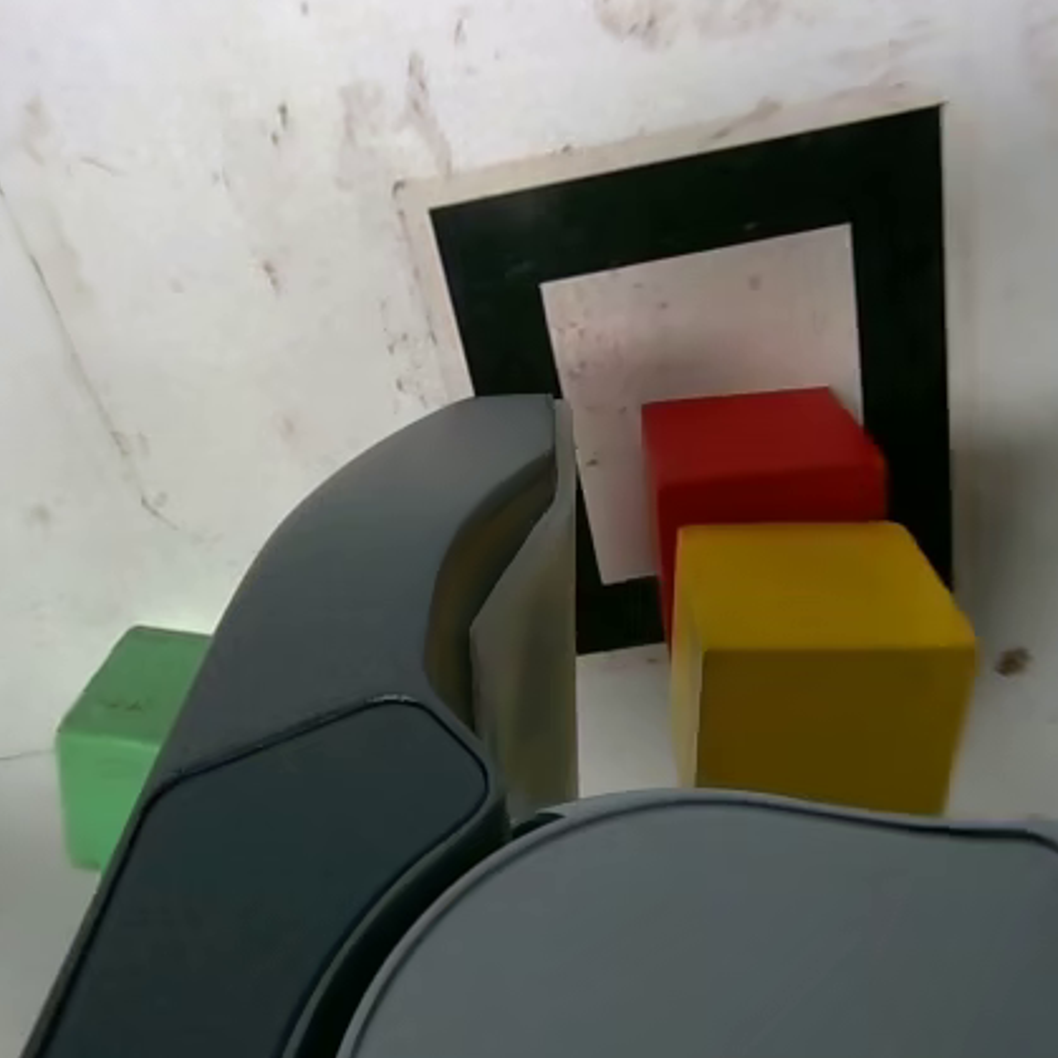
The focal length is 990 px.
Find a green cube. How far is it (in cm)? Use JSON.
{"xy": [130, 743], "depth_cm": 20.1}
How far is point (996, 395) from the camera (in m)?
0.195
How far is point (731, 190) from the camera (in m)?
0.179
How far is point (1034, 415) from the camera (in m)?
0.197
